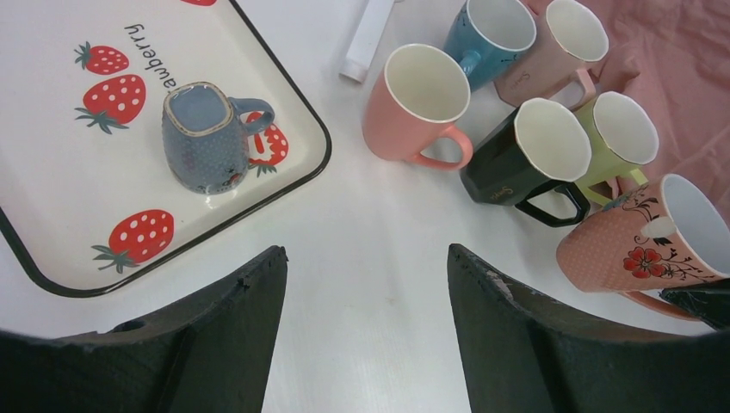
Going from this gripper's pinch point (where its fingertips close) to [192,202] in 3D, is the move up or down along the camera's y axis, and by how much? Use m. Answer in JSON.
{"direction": "up", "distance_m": 0.023}

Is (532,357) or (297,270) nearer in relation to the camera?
(532,357)

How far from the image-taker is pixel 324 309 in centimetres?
33.5

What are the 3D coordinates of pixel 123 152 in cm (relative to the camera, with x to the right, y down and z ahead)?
(-21.7, -4.8, 32.3)

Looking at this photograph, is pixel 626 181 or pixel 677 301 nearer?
pixel 677 301

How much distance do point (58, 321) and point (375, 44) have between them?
0.393 meters

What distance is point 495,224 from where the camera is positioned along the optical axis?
41.9cm

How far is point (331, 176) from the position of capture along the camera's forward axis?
1.239ft

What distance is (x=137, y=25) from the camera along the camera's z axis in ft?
1.195

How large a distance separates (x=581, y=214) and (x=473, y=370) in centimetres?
28.2

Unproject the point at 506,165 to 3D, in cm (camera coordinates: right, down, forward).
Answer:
(12.5, -3.9, 34.1)

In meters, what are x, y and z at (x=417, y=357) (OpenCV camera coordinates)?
(0.043, 0.140, 0.346)

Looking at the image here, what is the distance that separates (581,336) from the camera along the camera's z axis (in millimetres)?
61

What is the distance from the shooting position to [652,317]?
0.443 metres

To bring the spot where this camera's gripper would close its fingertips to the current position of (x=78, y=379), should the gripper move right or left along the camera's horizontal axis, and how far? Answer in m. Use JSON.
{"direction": "left", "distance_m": 0.035}

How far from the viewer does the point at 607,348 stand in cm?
4.9

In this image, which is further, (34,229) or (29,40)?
(29,40)

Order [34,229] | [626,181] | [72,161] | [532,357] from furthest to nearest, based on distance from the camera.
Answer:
[626,181] > [72,161] > [34,229] > [532,357]

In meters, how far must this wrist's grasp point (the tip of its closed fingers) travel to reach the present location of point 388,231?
0.229

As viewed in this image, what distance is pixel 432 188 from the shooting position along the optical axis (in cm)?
40.9

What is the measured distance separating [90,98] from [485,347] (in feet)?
1.273

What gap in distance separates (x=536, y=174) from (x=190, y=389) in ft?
1.019

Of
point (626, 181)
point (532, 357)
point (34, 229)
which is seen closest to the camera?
point (532, 357)

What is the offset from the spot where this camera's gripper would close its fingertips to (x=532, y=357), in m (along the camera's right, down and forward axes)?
(0.034, 0.011, -0.077)

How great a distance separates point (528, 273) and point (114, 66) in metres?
0.469

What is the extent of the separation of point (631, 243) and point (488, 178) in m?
0.136

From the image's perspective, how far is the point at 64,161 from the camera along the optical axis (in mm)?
307
